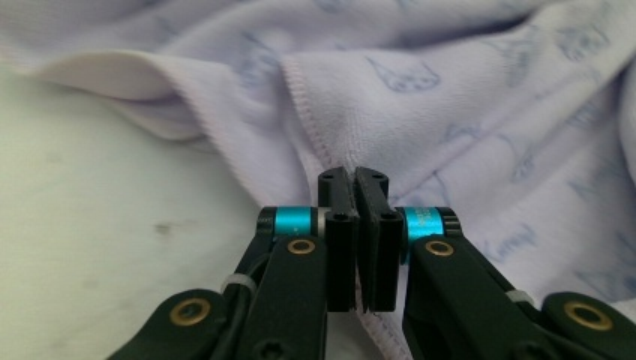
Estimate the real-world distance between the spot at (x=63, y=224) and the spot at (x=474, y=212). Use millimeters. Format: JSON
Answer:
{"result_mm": 153}
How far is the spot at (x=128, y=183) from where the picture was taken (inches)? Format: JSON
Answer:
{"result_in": 4.8}
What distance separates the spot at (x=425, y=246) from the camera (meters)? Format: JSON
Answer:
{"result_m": 0.072}
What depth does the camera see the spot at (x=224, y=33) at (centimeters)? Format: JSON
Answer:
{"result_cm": 14.2}
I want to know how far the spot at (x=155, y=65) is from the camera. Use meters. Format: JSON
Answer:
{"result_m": 0.103}
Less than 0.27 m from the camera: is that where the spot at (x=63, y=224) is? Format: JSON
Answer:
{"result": true}
